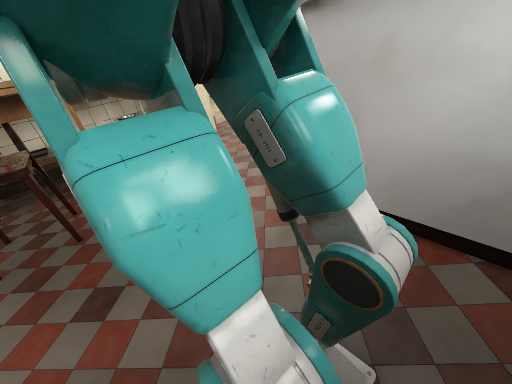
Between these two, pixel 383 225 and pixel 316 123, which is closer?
pixel 316 123

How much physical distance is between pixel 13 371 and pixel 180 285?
1.007 meters

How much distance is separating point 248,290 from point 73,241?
1485 millimetres

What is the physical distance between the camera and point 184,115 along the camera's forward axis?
172 mm

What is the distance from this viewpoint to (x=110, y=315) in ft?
2.608

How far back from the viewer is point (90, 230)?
1.309m

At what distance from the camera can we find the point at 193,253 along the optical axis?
0.154 meters

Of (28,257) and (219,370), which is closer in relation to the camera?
(219,370)

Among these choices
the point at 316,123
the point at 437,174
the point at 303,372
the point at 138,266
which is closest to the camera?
the point at 138,266

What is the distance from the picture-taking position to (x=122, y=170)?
14.0cm

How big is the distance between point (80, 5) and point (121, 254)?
14.1cm

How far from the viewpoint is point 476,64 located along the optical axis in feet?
1.776

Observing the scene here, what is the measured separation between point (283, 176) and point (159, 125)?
0.504ft

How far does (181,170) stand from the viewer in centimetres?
15.6

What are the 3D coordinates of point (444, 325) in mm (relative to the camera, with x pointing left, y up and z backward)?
(-509, -361, -597)

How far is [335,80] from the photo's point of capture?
81.1 centimetres

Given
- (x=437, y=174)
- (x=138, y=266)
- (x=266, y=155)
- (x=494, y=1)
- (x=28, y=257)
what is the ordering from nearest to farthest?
(x=138, y=266) < (x=266, y=155) < (x=494, y=1) < (x=437, y=174) < (x=28, y=257)

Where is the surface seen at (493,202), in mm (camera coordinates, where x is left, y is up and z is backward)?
(-683, -30, -636)

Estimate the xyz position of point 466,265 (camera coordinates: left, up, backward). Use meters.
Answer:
(-0.698, -0.244, -0.732)

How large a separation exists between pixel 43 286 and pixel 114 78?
1262mm

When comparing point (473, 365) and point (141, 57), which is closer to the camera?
point (141, 57)

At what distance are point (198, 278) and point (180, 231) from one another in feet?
0.118

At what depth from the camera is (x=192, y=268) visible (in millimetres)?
153
